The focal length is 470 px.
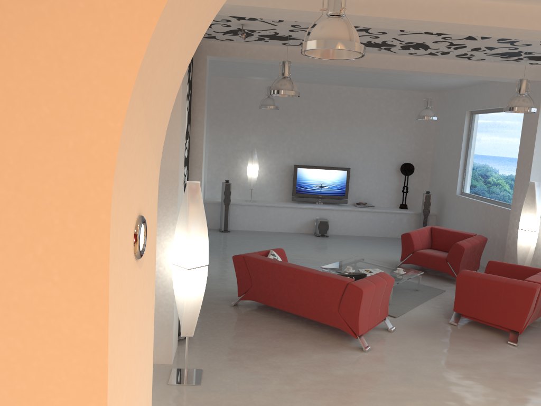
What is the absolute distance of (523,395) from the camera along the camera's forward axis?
4294mm

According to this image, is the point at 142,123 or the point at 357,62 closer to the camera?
the point at 142,123

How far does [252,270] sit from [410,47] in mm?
3630

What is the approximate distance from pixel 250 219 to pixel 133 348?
9.80m

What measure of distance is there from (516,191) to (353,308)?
436 centimetres

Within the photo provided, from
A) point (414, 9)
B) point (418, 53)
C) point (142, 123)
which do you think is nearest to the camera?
point (142, 123)

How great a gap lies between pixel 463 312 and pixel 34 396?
588 centimetres

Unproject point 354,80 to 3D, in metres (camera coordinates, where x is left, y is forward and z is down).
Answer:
(-1.80, 10.08, -2.63)

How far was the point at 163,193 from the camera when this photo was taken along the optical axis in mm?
4223

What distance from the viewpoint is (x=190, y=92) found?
22.0 ft

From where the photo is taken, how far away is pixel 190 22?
41.1 inches

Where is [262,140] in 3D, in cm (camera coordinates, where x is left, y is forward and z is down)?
(18, 1126, -150)

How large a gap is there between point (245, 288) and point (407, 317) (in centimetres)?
211

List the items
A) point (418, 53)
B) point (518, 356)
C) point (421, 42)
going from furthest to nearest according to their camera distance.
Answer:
point (418, 53), point (421, 42), point (518, 356)

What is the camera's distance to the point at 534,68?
23.3 feet

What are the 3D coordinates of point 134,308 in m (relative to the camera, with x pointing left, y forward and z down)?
(0.32, 1.09, 0.25)

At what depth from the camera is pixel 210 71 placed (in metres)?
10.1

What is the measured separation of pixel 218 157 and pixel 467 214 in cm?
569

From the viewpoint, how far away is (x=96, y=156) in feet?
2.70

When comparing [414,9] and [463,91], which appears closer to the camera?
[414,9]

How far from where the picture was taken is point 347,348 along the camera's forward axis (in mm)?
5038

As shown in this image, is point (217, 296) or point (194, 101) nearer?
point (217, 296)

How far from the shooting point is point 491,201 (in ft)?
29.4
